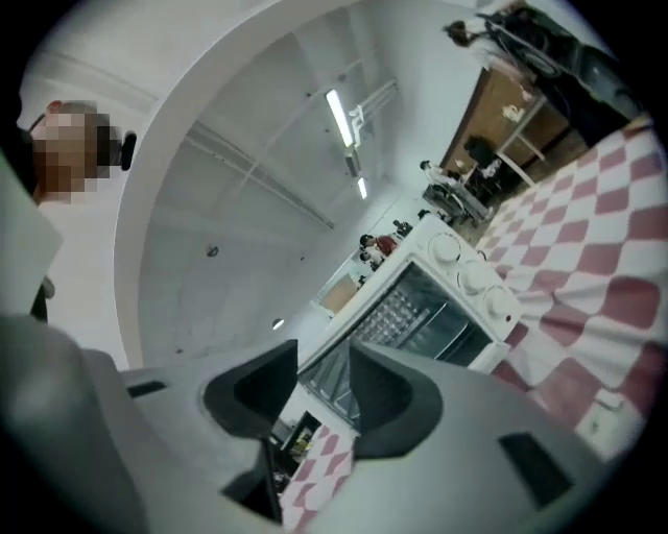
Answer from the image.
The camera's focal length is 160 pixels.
Q1. Judging by depth only, is the surface at <288, 234> nearer to the viewer than the oven located at <463, 277>? (yes/no)
A1. no

Q2. Relative to the camera, is the surface at <411, 260> farther off than the surface at <339, 126>? (yes/no)
A2. no

Q3. What's the distance to the surface at <182, 299> from the camera position? Measure in metres. Tell me briefly.
A3. I'd estimate 2.80 m.

Q4. The surface at <288, 234> from the oven located at <463, 277>, distance? Measure in metres. Tell me briefly.
A4. Best guess: 4.65 m.

Q5. the depth at the surface at <301, 141>? Measure in metres. Tell me briefly.
A5. 2.44 m from the camera.

Q6. Between the surface at <280, 151> and the surface at <209, 189>, what's closest to the camera? Tell me briefly.
A6. It looks like the surface at <209, 189> is nearer.

Q7. Please give distance of the surface at <339, 126> from the surface at <182, 299>. Measure in metres. Tell me briefly.
A7. Approximately 4.69 m.

